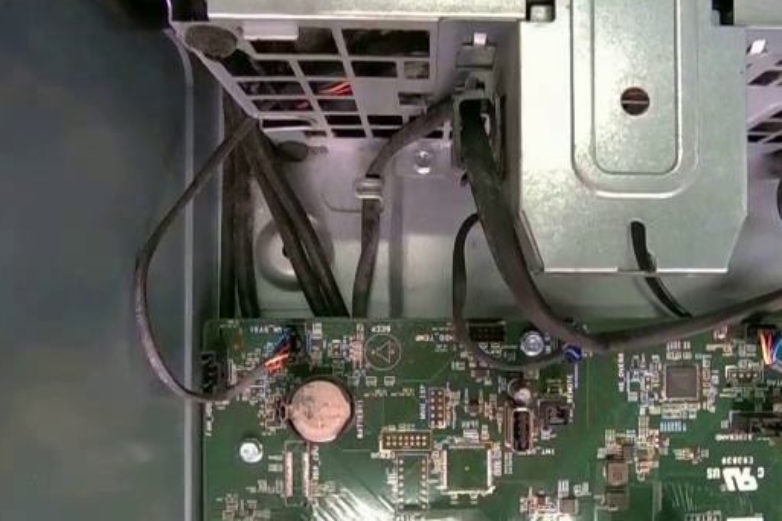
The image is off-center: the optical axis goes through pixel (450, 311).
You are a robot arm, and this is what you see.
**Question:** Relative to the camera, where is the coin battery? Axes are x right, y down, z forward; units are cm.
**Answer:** -4.3, 3.2, 19.6

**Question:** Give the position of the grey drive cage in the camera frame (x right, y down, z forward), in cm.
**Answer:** 3.5, -4.2, 12.4

